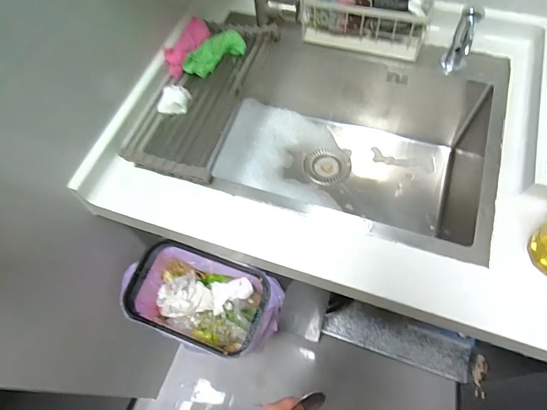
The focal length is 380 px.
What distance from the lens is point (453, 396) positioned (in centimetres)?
114.0

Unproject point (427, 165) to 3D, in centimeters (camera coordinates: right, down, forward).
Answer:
(34.8, -9.0, 86.2)

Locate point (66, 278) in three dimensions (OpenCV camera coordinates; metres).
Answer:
(-0.391, 0.139, 0.719)

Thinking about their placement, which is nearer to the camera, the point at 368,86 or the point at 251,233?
the point at 251,233

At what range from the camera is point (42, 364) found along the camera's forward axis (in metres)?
0.689

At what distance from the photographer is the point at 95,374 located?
797 millimetres

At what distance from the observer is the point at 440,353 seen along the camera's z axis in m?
1.104

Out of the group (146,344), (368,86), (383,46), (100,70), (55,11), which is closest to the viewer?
(55,11)

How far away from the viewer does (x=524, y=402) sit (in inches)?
29.55

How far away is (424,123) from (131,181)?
0.687 meters

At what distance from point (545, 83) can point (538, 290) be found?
0.349m

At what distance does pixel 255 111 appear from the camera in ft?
3.067

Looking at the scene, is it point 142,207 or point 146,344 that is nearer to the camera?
point 142,207

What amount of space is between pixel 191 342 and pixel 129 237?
300 mm

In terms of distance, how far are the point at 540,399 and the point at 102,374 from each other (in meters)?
0.866

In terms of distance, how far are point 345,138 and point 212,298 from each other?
492 mm

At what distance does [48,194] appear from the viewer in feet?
2.114

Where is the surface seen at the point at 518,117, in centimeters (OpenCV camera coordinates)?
(42.1, -15.0, 65.5)

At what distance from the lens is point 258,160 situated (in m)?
0.877

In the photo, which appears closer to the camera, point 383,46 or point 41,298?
point 41,298

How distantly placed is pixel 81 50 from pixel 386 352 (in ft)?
3.433

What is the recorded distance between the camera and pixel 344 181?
0.869 meters

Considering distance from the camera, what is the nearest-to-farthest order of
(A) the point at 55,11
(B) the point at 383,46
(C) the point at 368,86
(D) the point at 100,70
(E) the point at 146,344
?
(A) the point at 55,11, (D) the point at 100,70, (B) the point at 383,46, (C) the point at 368,86, (E) the point at 146,344
